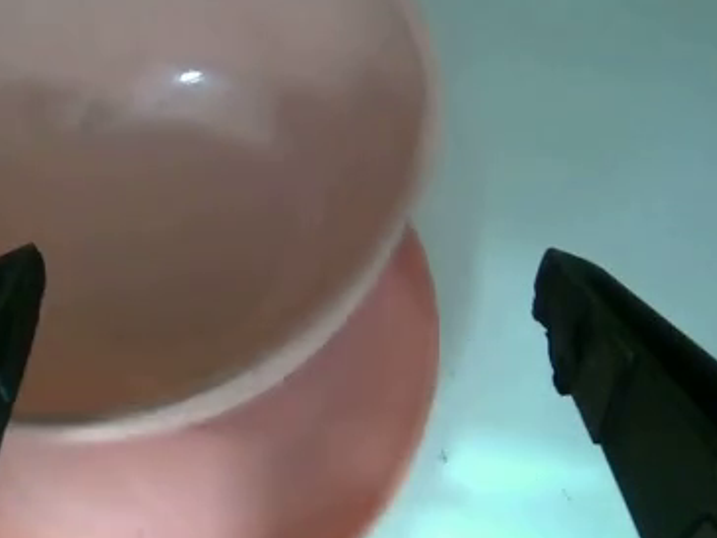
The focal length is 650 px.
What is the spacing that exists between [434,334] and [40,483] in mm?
103

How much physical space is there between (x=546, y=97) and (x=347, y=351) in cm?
9.8

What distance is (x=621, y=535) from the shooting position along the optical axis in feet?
0.498

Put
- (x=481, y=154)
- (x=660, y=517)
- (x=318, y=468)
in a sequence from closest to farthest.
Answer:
(x=660, y=517), (x=318, y=468), (x=481, y=154)

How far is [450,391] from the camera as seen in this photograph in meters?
0.164

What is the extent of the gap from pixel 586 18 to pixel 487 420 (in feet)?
0.416

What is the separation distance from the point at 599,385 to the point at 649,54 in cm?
13.0

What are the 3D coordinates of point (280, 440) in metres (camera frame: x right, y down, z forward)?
(-0.018, 0.040, 0.149)

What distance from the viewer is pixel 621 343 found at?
10.3 cm

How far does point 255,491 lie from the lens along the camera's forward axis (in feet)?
0.477

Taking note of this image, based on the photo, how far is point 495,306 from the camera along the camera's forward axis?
0.173 m

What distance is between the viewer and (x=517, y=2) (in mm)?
213

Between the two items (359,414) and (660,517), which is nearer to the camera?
(660,517)

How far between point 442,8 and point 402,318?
4.41 inches

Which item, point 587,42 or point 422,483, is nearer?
point 422,483

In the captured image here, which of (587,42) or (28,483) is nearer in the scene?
(28,483)

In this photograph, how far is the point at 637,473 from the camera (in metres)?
0.100

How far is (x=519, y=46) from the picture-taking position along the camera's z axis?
0.206 metres

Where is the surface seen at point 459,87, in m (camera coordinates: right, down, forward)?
(0.029, -0.054, 0.201)

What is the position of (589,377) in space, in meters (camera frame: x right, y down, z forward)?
(0.037, 0.018, 0.113)

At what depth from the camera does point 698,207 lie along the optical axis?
18.2 cm

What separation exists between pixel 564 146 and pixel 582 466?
0.283ft

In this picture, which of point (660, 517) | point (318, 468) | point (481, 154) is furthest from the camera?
point (481, 154)
